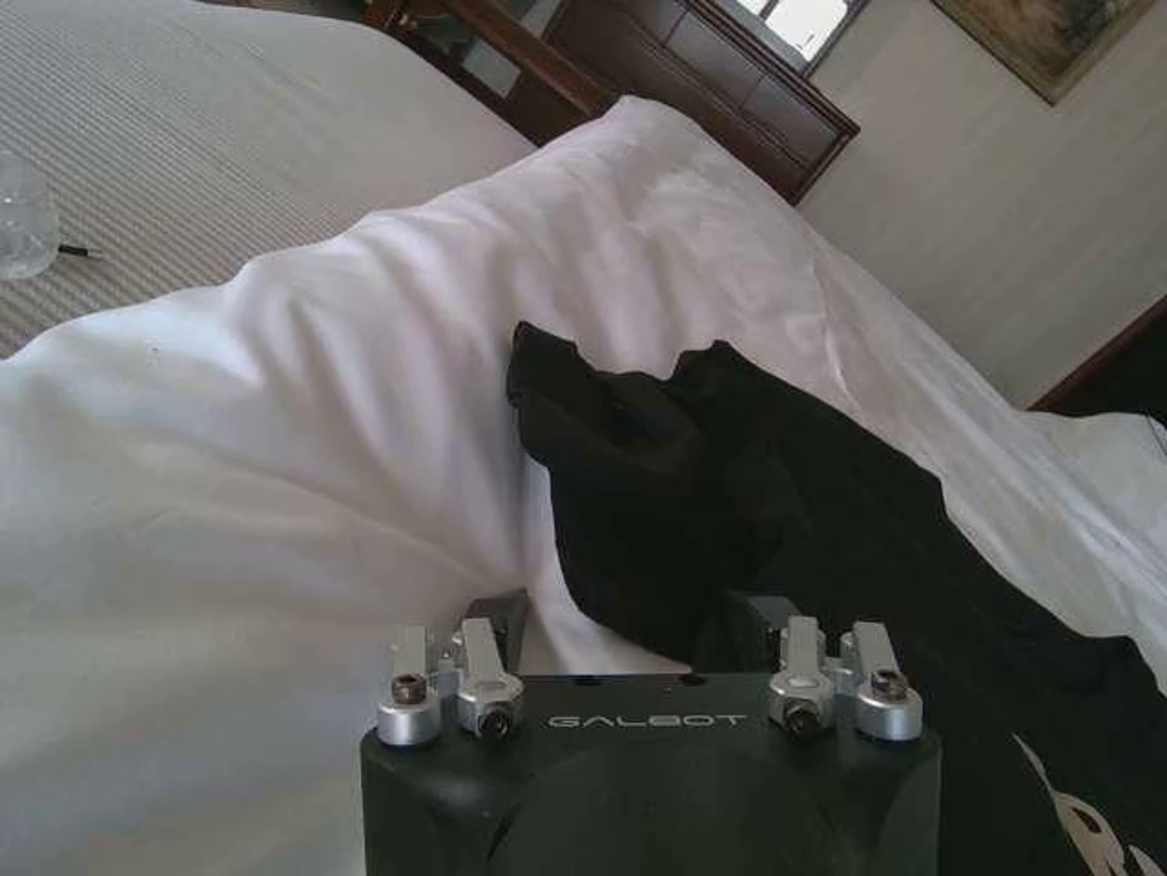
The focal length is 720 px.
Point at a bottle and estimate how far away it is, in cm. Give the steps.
Position in the image: (30, 227)
Edge pixels: (30, 165), (30, 276)
Span in the image = 276 - 165 = 111 px
True span ~ 5.4 cm
Depth = focal length * true span / span in the image = 720 * 5.4 / 111 = 35.0 cm
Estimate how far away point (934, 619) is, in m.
0.34
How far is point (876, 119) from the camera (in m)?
2.99
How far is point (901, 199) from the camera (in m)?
3.11
